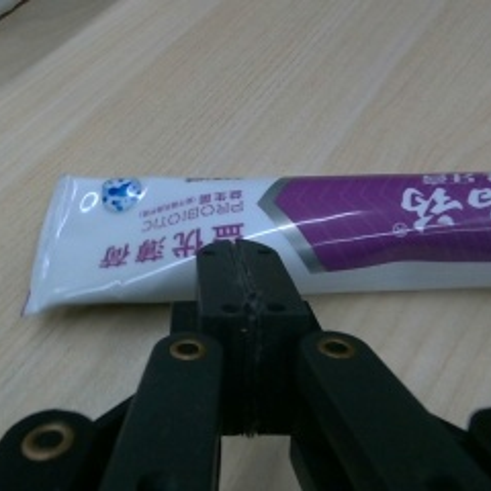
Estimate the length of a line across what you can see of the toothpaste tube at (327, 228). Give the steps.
Real size ≈ 2.9 cm
Edge pixels: (325, 177), (330, 292)
Apparent size = √((330 - 325)² + (292 - 177)²) = 115 px
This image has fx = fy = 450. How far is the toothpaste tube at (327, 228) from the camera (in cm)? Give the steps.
Distance from the camera = focal length · real size / apparent size = 450 · 2.9 / 115 = 11.3 cm
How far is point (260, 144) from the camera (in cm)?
15.3
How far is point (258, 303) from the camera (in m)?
0.069
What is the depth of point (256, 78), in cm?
17.0
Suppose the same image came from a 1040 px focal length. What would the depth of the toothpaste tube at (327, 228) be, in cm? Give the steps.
Distance from the camera = focal length · real size / apparent size = 1040 · 2.9 / 115 = 26.2 cm
